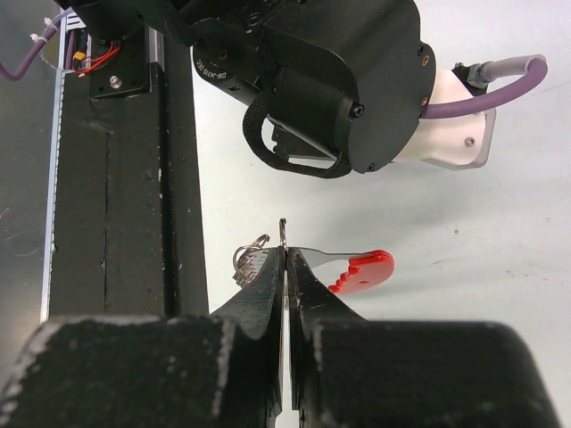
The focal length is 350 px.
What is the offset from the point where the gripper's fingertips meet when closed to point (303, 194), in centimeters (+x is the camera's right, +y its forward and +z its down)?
(1.6, 21.0, -3.9)

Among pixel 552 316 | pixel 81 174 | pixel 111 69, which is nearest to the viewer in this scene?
pixel 552 316

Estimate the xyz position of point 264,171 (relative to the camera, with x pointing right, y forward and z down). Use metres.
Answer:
(-0.027, 0.372, -0.047)

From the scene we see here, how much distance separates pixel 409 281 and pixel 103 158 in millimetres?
349

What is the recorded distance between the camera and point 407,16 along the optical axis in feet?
0.395

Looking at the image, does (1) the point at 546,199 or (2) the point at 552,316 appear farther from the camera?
(1) the point at 546,199

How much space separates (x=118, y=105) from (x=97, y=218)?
0.138 meters

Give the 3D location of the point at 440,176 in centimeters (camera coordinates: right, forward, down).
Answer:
(15.3, 35.3, -4.1)

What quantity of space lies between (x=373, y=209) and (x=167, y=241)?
0.698 ft

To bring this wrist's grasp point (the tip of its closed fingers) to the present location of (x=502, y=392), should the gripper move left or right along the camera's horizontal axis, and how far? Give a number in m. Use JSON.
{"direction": "right", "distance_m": 0.020}

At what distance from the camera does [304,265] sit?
0.121 metres

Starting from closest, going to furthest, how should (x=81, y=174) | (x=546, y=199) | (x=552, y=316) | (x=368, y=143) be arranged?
(x=368, y=143), (x=552, y=316), (x=546, y=199), (x=81, y=174)

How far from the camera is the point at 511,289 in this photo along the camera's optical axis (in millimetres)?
317

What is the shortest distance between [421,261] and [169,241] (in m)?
0.253

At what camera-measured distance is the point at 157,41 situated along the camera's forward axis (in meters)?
0.434

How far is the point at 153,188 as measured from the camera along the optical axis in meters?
0.374

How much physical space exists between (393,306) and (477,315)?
7.6 cm

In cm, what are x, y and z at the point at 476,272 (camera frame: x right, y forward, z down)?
(17.5, 32.3, 5.2)

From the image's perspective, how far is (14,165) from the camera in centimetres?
40.0

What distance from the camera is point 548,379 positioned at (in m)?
0.294

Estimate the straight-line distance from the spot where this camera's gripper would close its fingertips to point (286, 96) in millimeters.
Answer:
69

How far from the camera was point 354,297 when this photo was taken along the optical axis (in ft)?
1.070

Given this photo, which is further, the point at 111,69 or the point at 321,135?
the point at 111,69

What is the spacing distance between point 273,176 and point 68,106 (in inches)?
10.53

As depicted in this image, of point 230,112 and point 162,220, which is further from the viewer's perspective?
point 230,112

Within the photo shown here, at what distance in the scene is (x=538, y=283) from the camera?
0.316 m

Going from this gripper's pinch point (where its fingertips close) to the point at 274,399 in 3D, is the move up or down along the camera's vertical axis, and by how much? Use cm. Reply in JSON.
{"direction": "down", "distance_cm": 2.0}
